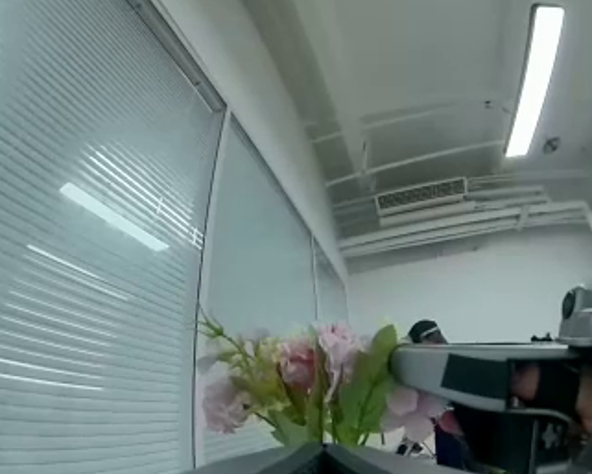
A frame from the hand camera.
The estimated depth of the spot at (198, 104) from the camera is 1070 mm.
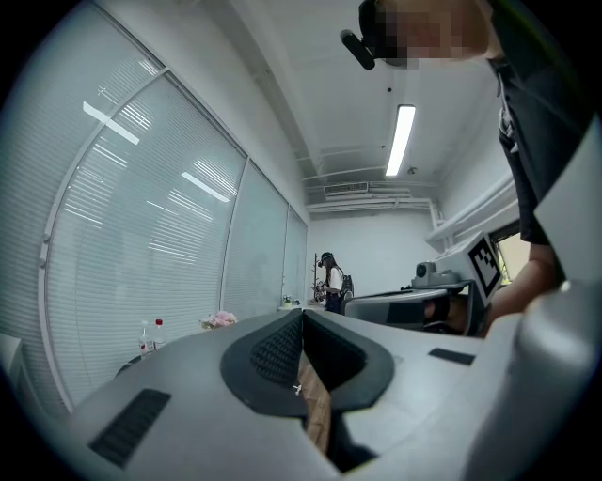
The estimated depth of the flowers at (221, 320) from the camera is 514 mm.
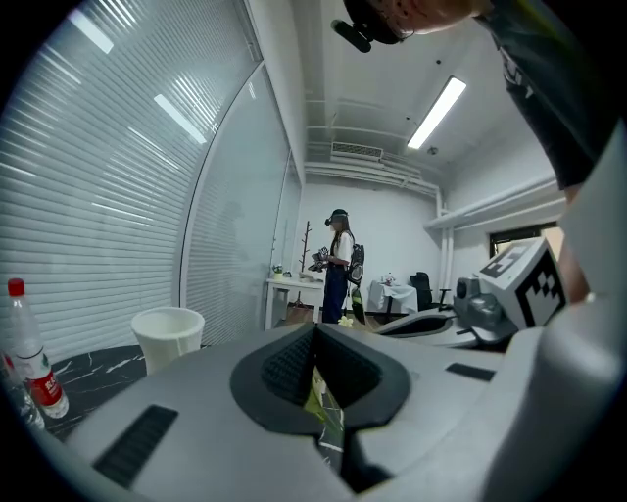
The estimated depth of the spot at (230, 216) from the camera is 815 mm.
